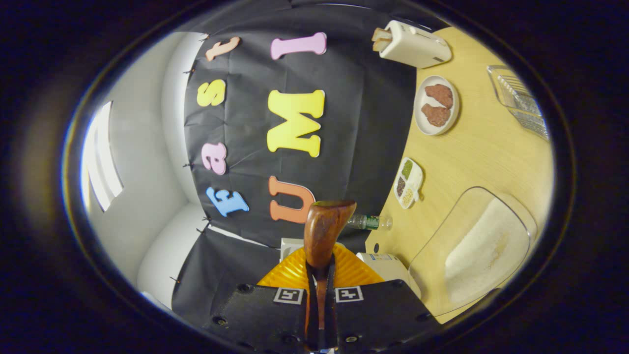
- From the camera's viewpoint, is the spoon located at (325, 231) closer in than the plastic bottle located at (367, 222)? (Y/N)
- Y
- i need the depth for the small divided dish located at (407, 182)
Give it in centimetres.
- 49.4 centimetres
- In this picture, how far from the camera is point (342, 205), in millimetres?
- 95 millimetres
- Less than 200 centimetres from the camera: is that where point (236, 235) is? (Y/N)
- Y
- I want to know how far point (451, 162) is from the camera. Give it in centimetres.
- 27.5 centimetres
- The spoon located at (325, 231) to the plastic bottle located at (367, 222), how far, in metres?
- 0.533 metres
